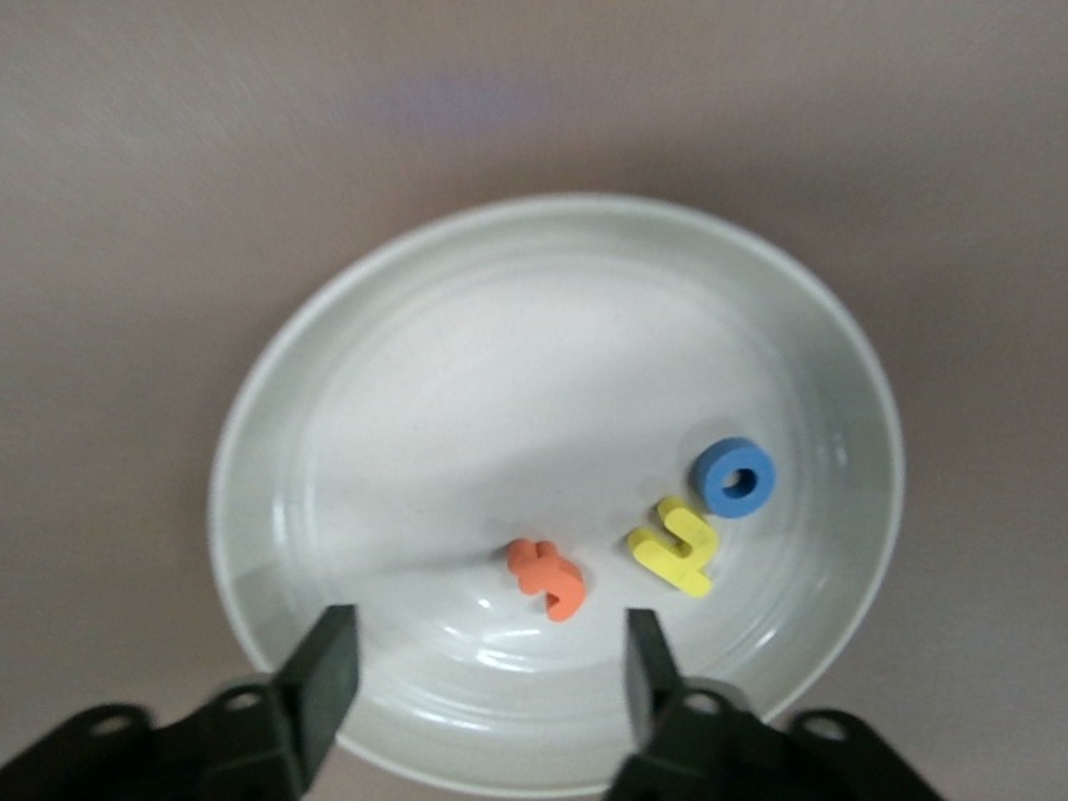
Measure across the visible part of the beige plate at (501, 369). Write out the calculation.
Actual size ≈ 19.5 cm
Edges: (231, 628), (874, 356)
Size in pixels = sqrt((874 - 231)^2 + (628 - 356)^2) = 698 px
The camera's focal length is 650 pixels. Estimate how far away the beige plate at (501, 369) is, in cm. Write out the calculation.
Distance = focal length * actual size / size in pixels = 650 * 19.5 / 698 = 18.2 cm
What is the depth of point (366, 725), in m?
0.212
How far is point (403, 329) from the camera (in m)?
0.180
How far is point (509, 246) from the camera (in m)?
0.168
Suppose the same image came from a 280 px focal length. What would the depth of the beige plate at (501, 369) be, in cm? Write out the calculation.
Distance = focal length * actual size / size in pixels = 280 * 19.5 / 698 = 7.8 cm
